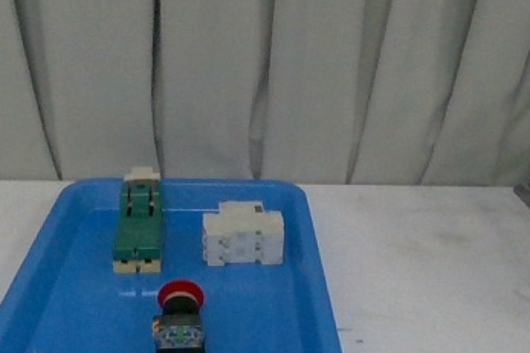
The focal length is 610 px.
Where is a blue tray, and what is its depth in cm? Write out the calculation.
Pixel: (66, 320)
Endpoints: (11, 286), (328, 296)
Apparent size = √((328 - 11)² + (296 - 286)²) = 317 px
True size ≈ 26.3 cm
Depth = focal length × true size / apparent size = 610 × 26.3 / 317 = 50.6 cm
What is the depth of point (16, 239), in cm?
62.9
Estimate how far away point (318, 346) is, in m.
0.458
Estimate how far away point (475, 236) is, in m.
0.649
